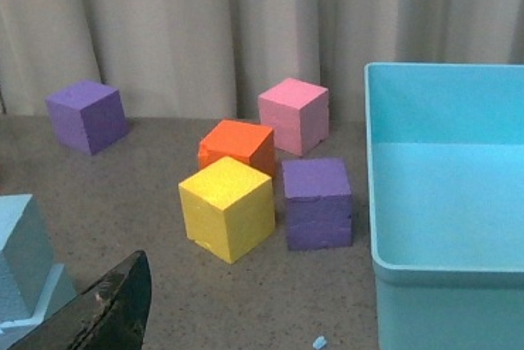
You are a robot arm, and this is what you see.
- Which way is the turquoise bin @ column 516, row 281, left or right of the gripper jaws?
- Right for the turquoise bin @ column 516, row 281.
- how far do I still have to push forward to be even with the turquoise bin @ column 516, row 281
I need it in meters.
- About 0.184 meters along the axis.
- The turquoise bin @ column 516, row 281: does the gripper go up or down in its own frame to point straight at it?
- It's down in the gripper's frame.
